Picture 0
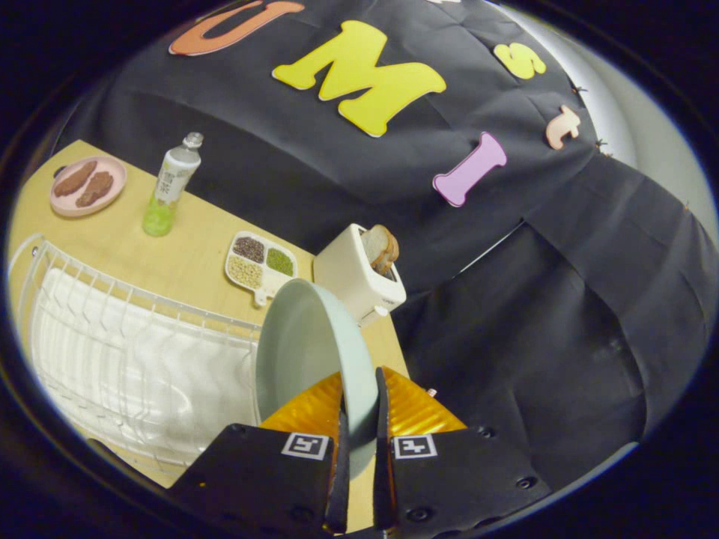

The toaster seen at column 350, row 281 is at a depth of 49.0 centimeters.
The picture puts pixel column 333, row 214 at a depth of 66.5 centimeters.
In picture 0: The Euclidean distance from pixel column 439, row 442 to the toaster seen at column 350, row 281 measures 43.5 centimeters.
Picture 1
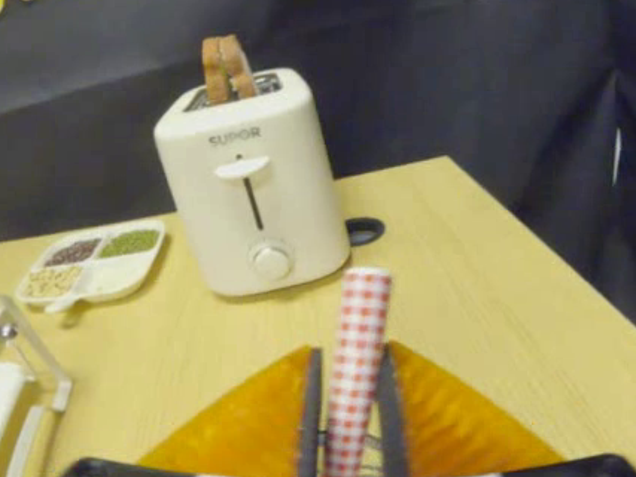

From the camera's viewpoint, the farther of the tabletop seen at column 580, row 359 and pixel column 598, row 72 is pixel column 598, row 72.
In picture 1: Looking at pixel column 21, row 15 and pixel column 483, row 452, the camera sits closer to pixel column 483, row 452.
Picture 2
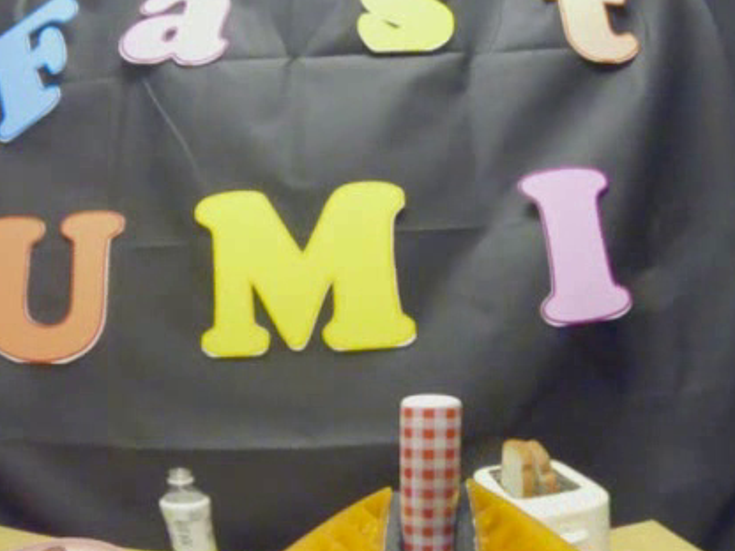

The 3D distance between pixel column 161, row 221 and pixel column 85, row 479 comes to 52.5 centimeters.
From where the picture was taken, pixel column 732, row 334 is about 84.2 centimeters away.
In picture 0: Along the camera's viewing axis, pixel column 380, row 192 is 64.3 centimeters out.
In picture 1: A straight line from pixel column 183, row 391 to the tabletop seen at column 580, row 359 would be 25.4 centimeters long.
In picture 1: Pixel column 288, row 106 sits 30.6 centimeters from the camera.
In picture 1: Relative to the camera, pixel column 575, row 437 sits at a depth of 20.4 centimeters.
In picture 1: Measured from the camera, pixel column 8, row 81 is 54.2 centimeters away.
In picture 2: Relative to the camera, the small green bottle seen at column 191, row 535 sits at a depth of 59.5 centimeters.
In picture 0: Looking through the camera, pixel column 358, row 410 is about 9.3 centimeters away.
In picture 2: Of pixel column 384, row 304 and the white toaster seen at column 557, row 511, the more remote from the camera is pixel column 384, row 304.
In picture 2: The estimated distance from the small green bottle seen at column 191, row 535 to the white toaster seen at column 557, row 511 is 42.4 centimeters.
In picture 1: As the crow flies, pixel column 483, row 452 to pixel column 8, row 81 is 72.0 centimeters.
